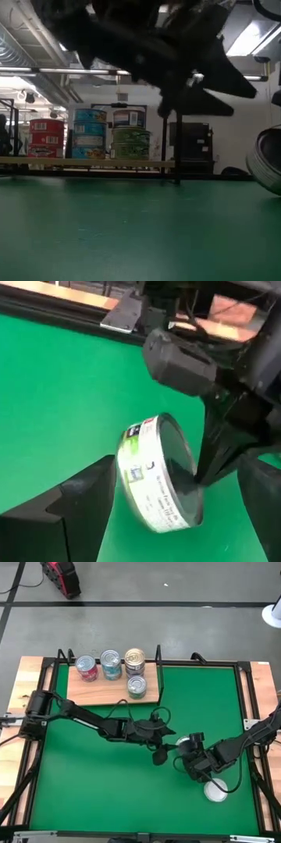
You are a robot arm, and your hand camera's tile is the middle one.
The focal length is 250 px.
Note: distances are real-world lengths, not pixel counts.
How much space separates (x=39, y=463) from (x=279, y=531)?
202 millimetres

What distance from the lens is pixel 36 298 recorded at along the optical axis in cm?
42.8

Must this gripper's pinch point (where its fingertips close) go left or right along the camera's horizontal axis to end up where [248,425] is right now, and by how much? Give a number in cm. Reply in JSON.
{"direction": "right", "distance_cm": 5.9}

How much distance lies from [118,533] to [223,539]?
0.279ft

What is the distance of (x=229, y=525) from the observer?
212mm

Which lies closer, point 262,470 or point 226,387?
point 262,470

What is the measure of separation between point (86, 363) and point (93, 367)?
0.01 m

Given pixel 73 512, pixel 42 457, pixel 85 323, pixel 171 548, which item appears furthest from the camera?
pixel 85 323

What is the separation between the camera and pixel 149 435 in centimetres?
16.0

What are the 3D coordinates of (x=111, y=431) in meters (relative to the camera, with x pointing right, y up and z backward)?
(-0.030, -0.011, -0.267)

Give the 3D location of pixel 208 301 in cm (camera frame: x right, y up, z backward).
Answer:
(12.1, 21.1, -44.2)

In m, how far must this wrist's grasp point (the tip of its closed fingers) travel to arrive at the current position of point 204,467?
0.09

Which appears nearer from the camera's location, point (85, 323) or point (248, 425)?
point (248, 425)

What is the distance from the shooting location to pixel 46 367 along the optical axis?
0.33m

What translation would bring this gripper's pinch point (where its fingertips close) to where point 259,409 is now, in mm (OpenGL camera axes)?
(64, 28, -53)

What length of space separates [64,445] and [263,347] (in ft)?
0.62

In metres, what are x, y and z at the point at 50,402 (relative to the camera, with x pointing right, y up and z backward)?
(-0.100, 0.021, -0.283)

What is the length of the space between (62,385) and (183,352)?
0.687ft

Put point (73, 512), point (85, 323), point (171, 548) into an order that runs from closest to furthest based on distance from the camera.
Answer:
point (73, 512), point (171, 548), point (85, 323)

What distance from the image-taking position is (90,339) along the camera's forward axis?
388 mm

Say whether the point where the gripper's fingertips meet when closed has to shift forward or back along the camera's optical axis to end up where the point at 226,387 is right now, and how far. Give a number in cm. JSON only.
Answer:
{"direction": "forward", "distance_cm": 5.2}

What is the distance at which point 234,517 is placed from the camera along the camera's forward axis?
0.22 meters

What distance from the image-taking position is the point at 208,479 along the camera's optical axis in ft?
0.65

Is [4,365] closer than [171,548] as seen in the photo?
No

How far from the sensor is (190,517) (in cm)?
16.4

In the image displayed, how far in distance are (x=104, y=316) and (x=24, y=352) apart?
15.0 cm
